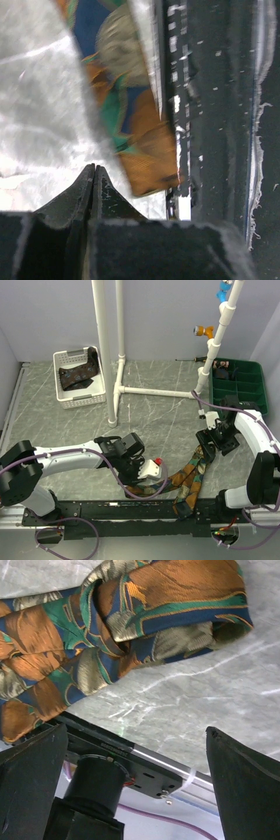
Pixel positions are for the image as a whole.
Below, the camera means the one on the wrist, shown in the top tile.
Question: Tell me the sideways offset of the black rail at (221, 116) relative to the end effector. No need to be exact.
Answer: 9cm to the right

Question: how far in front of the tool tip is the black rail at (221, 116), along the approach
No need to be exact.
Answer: 5cm

